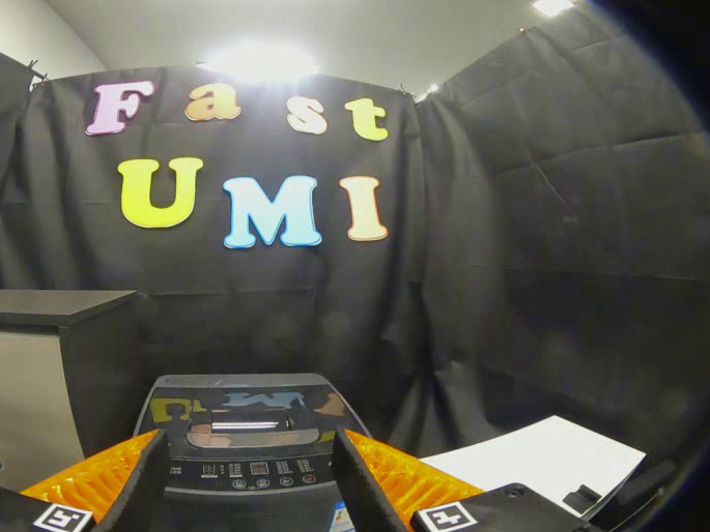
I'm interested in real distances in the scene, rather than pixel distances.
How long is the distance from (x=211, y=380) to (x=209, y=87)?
4.475 ft

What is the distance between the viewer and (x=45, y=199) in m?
0.839

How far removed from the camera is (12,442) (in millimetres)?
222

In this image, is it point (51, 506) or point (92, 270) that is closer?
point (51, 506)

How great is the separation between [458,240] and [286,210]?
0.701 metres

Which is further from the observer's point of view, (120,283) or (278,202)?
(278,202)

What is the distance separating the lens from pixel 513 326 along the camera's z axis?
1.147m

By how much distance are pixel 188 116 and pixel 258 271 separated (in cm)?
81.2

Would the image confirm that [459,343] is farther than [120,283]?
Yes

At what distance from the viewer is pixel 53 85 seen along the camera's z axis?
2.744 feet

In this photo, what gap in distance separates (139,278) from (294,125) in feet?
3.165

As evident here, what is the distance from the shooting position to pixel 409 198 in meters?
1.480

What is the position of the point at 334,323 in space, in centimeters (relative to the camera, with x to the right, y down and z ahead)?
(-7.7, 25.6, 130.9)

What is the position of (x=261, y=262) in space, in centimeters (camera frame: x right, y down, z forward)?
(-34.1, -1.8, 121.8)

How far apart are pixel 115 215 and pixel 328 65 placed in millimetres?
1442

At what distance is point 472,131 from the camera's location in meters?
1.324

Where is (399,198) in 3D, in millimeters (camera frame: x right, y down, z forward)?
(208, -342, 1479)

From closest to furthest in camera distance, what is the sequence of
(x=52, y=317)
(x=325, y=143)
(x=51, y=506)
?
(x=51, y=506) → (x=52, y=317) → (x=325, y=143)

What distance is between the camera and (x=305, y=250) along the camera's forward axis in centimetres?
128.7

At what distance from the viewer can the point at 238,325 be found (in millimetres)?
1159

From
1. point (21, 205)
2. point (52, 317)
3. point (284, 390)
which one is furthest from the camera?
point (21, 205)

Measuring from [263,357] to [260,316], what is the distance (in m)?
0.180

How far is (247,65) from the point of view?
131.2 cm
